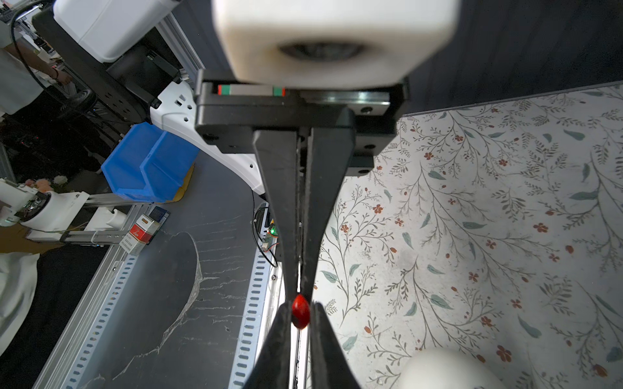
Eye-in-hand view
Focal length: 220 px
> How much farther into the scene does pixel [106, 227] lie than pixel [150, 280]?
Roughly 13.7 cm.
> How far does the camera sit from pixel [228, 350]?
Roughly 39.2 cm.
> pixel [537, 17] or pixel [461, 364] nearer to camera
Pixel [461, 364].
